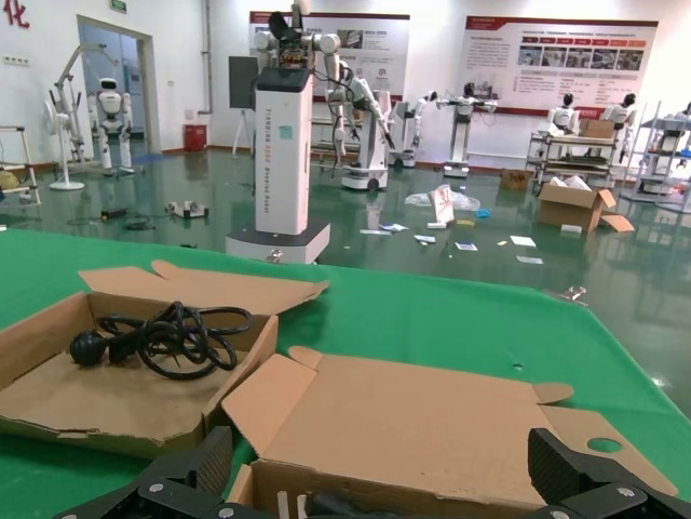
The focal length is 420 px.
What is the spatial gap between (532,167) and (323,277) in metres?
6.463

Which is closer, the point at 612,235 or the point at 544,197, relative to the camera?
the point at 612,235

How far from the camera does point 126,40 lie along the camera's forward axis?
5.956 metres

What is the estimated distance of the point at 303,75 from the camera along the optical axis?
2380mm

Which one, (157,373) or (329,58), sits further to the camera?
(329,58)

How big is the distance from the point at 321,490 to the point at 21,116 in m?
5.937

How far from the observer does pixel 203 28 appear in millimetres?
6777

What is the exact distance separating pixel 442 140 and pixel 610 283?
13.304ft

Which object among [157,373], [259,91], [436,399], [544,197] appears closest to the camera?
[436,399]

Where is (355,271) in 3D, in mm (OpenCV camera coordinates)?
(15, 18, 784)

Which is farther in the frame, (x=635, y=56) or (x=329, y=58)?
(x=635, y=56)

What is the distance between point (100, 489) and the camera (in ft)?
1.042

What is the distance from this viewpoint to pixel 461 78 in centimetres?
628.7

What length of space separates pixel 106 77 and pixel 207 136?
1.796m

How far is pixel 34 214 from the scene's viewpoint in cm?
382.3

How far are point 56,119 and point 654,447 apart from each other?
241.23 inches

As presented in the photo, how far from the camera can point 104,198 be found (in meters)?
4.466

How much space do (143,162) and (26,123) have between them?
1.690 m

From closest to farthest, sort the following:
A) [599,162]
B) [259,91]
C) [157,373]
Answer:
[157,373] < [259,91] < [599,162]

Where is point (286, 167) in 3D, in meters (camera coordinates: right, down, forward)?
(-0.364, -0.565, 2.522)

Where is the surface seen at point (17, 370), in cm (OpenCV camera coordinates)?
(-33.8, 11.1, 42.8)

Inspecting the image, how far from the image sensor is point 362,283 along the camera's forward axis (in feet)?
2.392

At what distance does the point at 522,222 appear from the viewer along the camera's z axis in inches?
176.36
